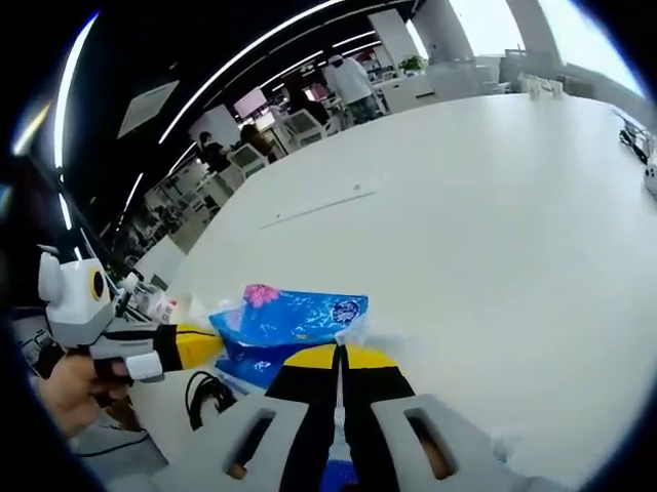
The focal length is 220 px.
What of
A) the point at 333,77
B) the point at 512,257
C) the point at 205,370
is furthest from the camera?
the point at 333,77

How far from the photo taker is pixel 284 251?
1.251 feet

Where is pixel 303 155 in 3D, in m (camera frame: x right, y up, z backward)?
(-0.147, 0.393, -0.833)

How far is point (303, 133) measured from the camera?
2.44m

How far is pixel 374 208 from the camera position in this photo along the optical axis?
349 millimetres

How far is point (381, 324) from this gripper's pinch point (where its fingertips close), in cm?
8.8

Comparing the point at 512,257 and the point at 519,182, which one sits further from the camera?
the point at 519,182

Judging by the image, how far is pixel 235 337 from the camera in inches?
6.28

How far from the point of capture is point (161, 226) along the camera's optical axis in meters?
4.40

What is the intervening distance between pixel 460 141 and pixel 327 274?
0.41 m

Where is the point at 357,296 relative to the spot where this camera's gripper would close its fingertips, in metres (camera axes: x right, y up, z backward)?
(0.004, 0.018, -0.042)

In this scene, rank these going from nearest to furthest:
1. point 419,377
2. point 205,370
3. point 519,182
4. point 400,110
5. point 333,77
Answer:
1. point 419,377
2. point 519,182
3. point 205,370
4. point 333,77
5. point 400,110

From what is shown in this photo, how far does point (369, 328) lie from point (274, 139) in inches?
141.64

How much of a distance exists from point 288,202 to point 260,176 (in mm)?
521

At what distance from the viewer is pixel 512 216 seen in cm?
20.8

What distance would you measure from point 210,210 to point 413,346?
491.4 centimetres

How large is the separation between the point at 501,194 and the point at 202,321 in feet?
1.55

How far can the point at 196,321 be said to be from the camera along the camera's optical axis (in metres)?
0.25

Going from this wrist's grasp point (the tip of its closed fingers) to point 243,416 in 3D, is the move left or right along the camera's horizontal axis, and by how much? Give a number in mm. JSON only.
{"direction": "left", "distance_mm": 41}

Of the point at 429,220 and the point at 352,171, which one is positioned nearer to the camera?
the point at 429,220

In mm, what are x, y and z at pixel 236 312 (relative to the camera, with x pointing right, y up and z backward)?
(-98, -60, -186)

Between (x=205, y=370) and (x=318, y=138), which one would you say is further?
(x=318, y=138)

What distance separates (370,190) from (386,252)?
0.555ft

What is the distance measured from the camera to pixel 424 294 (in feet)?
0.68

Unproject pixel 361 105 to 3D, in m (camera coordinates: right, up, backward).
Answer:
(0.275, 1.715, -2.142)

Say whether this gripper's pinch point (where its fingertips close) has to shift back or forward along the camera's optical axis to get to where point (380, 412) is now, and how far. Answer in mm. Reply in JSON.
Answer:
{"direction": "back", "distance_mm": 74}

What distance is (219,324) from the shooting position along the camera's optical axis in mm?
167
